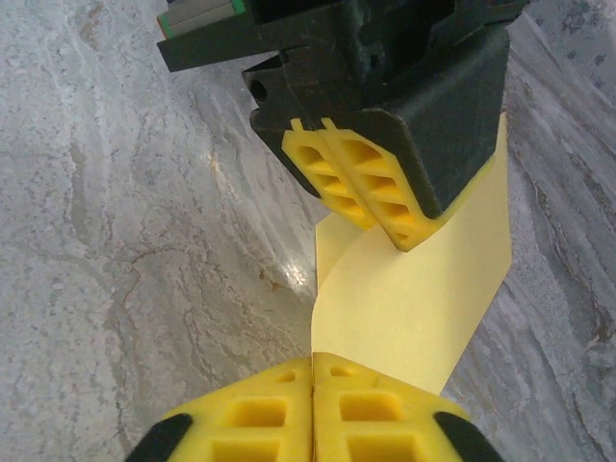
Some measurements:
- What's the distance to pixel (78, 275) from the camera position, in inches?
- Roughly 5.3 in.
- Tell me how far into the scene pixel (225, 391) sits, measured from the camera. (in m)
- 0.072 m.
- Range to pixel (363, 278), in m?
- Maybe 0.119 m.
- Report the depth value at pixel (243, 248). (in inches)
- Its depth is about 6.6 in.
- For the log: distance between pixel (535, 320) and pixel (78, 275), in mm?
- That's roughly 243 mm.
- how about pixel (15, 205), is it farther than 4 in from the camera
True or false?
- true
